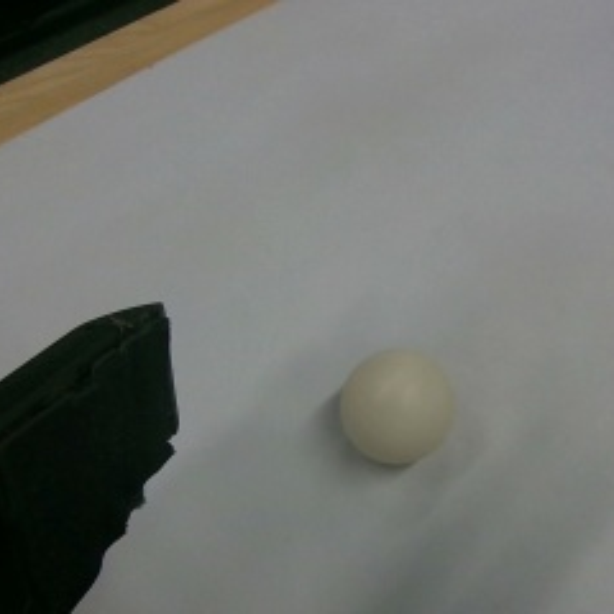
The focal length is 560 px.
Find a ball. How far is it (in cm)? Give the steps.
Location: (397, 402)
Opposite edges: (341, 408), (454, 408)
Apparent span = 454 - 341 = 113 px
Physical span: about 3.9 cm
Distance from the camera = focal length * physical span / apparent span = 560 * 3.9 / 113 = 19.3 cm
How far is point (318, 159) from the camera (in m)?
0.304
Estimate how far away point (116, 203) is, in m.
0.290
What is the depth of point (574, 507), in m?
0.197
